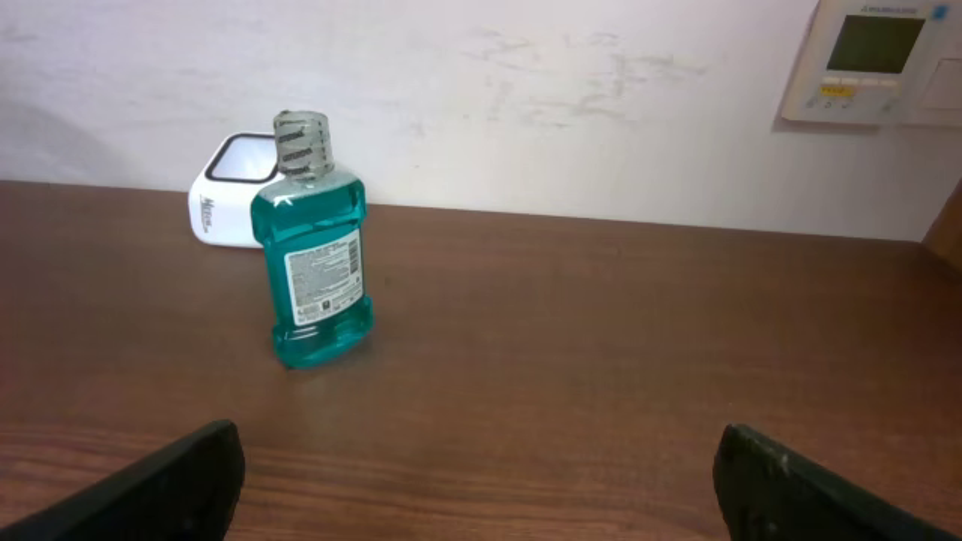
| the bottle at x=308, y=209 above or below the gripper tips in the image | above |
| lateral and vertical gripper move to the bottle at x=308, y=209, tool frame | left: 10.6 cm, down: 2.2 cm |
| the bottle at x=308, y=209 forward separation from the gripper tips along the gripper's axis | 22.0 cm |
